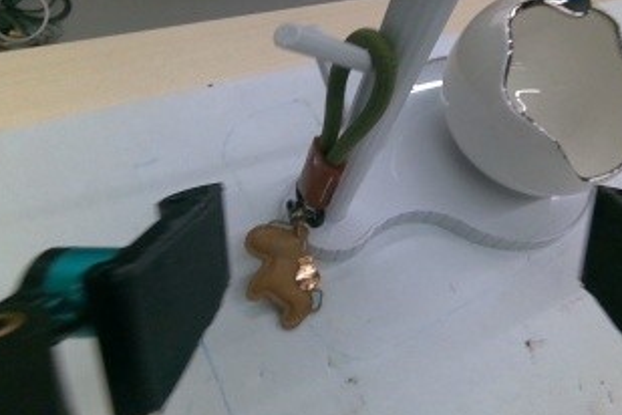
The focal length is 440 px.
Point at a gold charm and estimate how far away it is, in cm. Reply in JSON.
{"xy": [286, 279], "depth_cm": 23.7}
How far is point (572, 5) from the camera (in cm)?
24.7
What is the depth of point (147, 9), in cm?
115.0
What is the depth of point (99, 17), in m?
1.096
